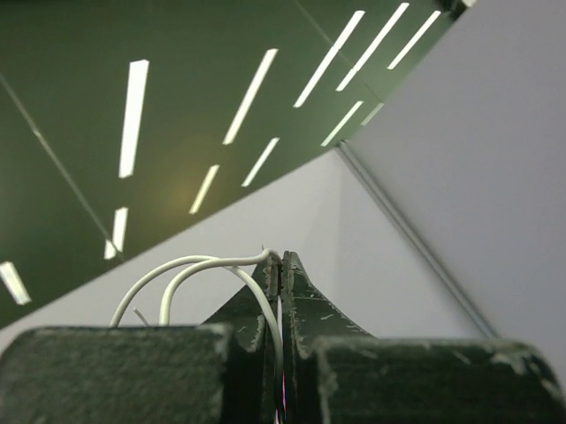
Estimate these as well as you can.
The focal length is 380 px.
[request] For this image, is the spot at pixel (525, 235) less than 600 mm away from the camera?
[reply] no
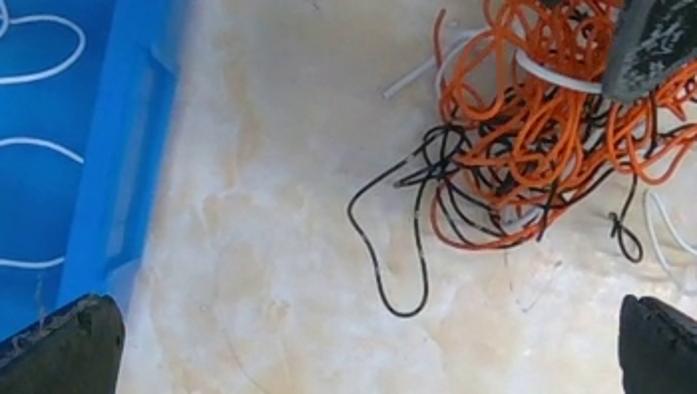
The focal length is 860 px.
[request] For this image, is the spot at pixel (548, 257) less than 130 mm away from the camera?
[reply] no
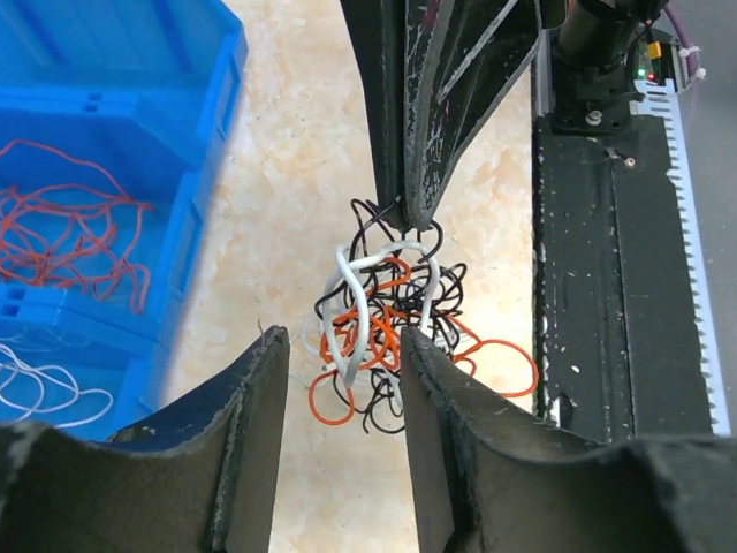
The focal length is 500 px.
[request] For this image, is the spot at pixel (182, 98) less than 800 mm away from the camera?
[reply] yes
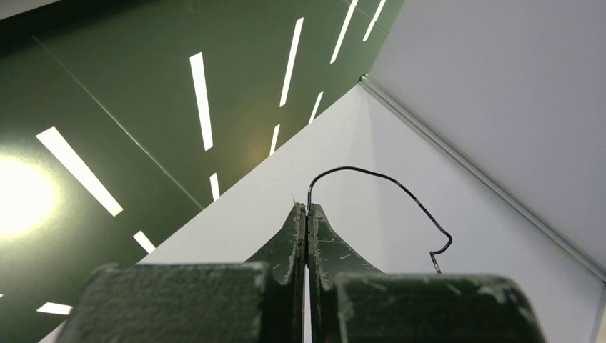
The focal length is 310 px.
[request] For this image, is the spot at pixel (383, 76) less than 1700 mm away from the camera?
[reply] yes
